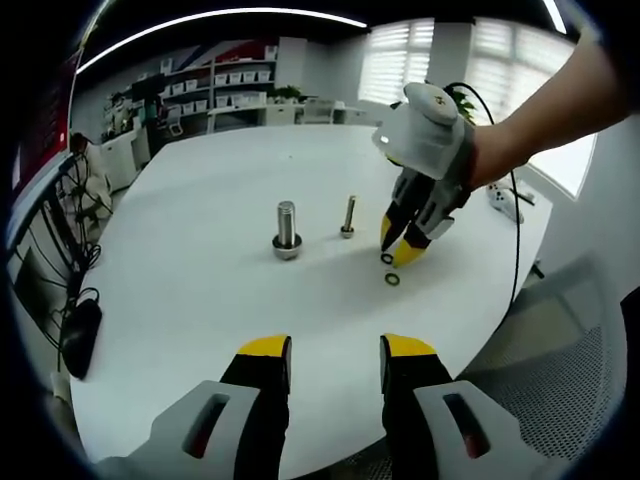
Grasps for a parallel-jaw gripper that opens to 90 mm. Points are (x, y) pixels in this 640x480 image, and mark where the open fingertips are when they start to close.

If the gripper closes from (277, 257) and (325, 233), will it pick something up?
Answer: No

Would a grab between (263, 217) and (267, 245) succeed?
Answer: No

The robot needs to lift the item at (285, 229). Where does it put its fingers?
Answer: [[263, 231], [308, 222]]

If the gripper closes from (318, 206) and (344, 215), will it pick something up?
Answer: No

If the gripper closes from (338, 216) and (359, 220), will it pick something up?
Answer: Yes

